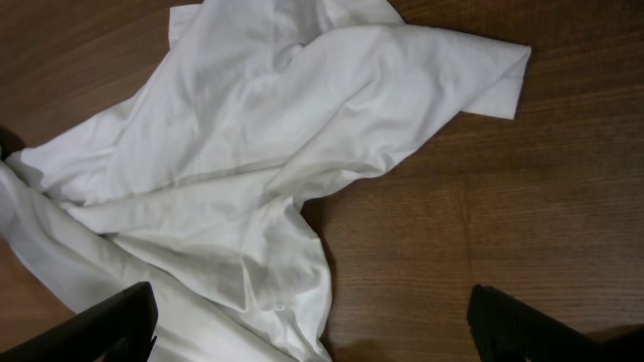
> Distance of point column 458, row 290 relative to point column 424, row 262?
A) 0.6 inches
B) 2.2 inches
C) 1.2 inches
C) 1.2 inches
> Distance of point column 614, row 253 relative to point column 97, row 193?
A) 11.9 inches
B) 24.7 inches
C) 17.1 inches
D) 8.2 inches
C) 17.1 inches
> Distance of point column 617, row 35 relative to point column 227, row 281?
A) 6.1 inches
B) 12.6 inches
B) 12.6 inches
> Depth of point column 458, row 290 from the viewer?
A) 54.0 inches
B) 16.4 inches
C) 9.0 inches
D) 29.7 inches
C) 9.0 inches
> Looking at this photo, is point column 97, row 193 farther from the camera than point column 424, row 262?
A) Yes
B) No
A) Yes
